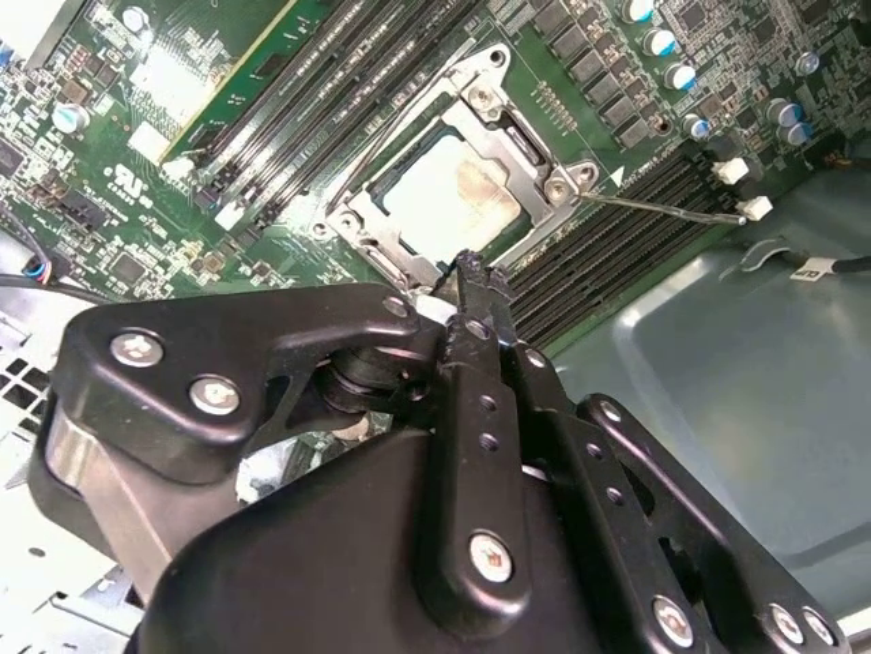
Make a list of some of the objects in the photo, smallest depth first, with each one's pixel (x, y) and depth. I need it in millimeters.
green RAM module: [297, 22]; 164 mm
black cable: [858, 265]; 177 mm
silver cylindrical capacitor: [659, 41]; 181 mm
black RAM slot: [344, 25]; 181 mm
silver cylindrical capacitor: [678, 76]; 187 mm
silver cylindrical capacitor: [807, 64]; 192 mm
silver cylindrical capacitor: [70, 119]; 193 mm
silver cylindrical capacitor: [785, 113]; 194 mm
silver cylindrical capacitor: [698, 128]; 196 mm
silver cylindrical capacitor: [796, 135]; 199 mm
green motherboard: [161, 149]; 204 mm
black cable: [91, 297]; 227 mm
black RAM slot: [580, 277]; 235 mm

